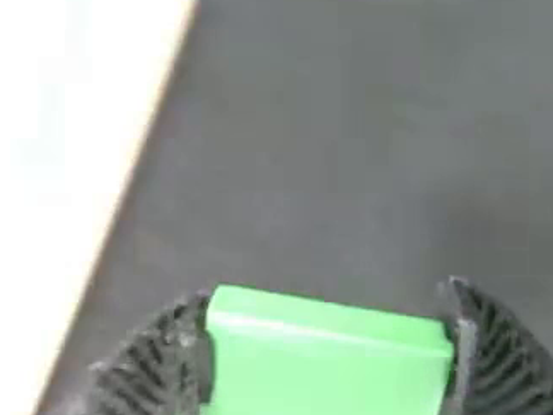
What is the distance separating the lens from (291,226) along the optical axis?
188mm

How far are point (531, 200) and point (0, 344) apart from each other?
0.134m

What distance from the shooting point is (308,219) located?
187 mm

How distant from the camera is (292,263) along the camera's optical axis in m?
0.191

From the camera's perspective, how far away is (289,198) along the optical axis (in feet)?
0.608

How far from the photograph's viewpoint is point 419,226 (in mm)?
187

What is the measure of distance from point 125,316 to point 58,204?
33 mm

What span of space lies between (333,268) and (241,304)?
73mm

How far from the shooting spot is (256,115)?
179 millimetres

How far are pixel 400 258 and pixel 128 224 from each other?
0.066m

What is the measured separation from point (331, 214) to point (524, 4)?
66 mm

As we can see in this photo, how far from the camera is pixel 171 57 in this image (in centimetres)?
17.5

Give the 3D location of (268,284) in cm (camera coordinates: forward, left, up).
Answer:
(19.3, 0.2, -1.9)

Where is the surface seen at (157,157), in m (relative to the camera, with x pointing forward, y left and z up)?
(0.183, 0.027, 0.011)

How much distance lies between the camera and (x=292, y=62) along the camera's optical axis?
0.574 feet

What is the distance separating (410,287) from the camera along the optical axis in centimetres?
19.2

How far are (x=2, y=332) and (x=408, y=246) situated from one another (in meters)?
0.101

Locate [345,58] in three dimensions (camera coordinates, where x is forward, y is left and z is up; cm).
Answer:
(17.4, -1.6, 3.4)
